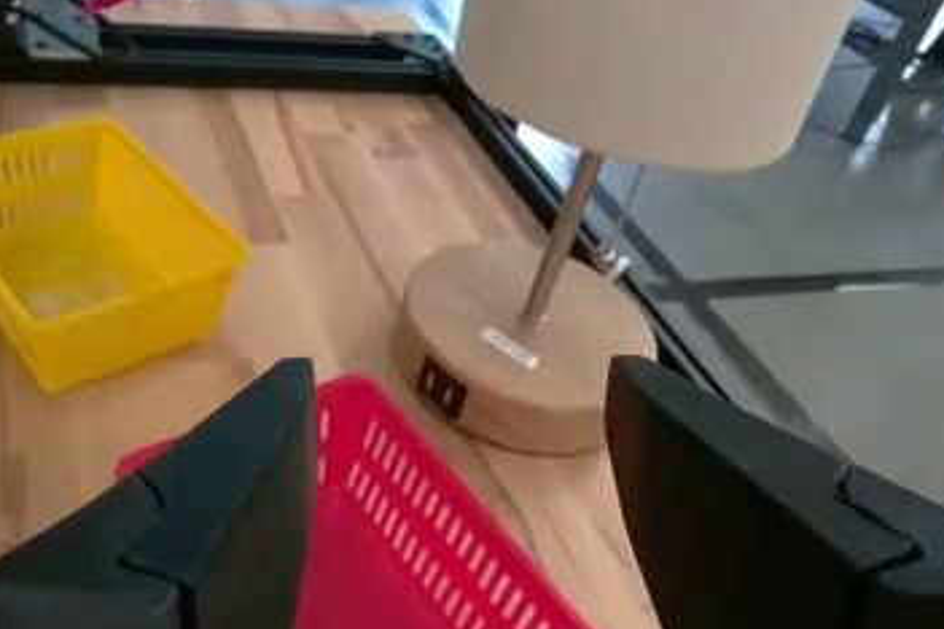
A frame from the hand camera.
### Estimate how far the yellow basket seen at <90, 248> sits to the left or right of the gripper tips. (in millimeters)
Probably 186 mm left.

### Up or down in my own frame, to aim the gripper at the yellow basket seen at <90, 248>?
It's down in the gripper's frame.

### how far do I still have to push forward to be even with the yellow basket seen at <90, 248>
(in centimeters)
Estimated 37 cm.

